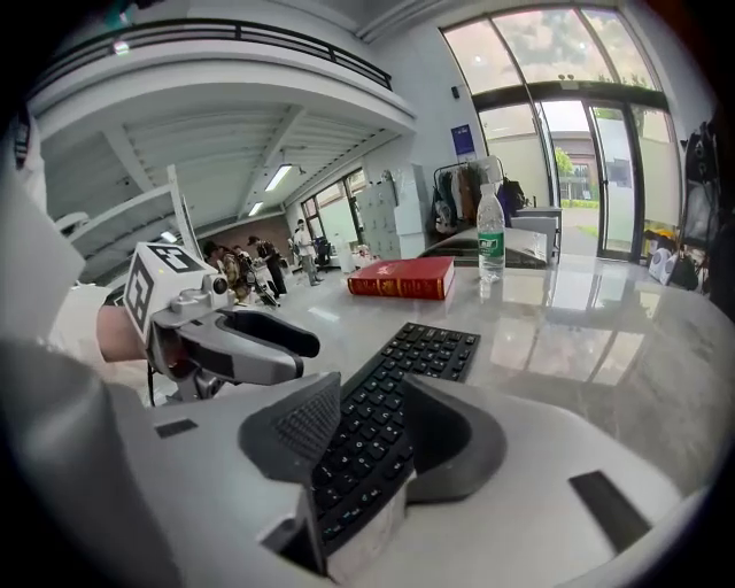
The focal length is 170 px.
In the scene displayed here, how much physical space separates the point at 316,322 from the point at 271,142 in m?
3.06

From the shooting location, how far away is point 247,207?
4.22m

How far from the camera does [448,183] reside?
86.59 inches

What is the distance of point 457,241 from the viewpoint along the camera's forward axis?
1.71 meters

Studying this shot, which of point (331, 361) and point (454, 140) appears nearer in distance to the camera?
point (331, 361)

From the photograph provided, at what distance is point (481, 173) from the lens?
1.86 meters

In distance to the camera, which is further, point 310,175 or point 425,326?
point 310,175

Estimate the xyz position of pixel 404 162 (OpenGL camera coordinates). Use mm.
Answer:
(648, 2365, -2760)

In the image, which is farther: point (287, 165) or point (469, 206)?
point (287, 165)

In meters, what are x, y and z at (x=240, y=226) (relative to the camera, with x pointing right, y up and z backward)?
(-4.133, 2.027, -4.625)

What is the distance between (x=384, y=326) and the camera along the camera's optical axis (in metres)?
0.33

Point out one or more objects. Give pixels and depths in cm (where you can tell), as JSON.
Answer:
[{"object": "water bottle", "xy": [490, 236]}, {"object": "keyboard", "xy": [396, 397], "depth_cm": 17.1}, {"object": "red book", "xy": [402, 277], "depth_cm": 41.1}]

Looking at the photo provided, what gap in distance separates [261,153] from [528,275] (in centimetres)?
373.3

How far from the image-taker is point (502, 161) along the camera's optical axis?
1.99m

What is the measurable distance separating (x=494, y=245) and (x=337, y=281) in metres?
4.01

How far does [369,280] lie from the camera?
0.46 metres

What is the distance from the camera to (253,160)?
2.31 m

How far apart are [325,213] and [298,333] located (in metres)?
5.54
